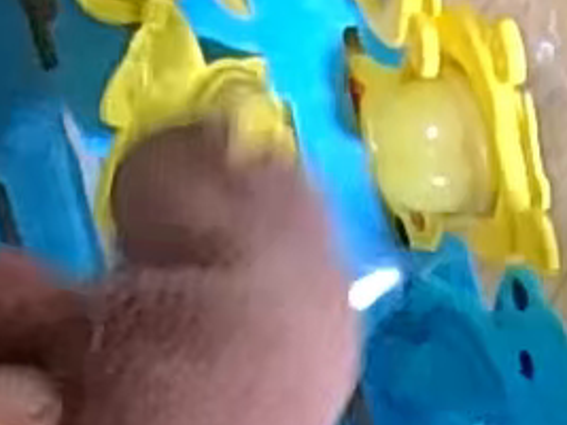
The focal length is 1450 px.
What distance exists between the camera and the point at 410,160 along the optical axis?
0.350m

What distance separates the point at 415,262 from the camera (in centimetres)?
39.6

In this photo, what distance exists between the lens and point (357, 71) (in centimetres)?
38.8

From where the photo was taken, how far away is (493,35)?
0.319m

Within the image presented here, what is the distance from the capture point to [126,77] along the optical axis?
1.074 feet

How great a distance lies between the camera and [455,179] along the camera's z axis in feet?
1.129

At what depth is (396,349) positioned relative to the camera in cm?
39.3

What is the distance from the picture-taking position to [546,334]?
338 mm

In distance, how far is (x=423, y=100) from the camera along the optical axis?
0.346 m
